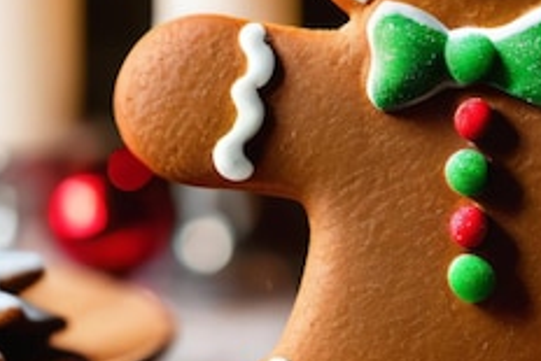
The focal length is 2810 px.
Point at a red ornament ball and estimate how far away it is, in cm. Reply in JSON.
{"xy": [113, 215], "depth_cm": 74.9}
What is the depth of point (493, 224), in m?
0.52
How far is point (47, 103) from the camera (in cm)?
78.4
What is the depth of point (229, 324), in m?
0.73
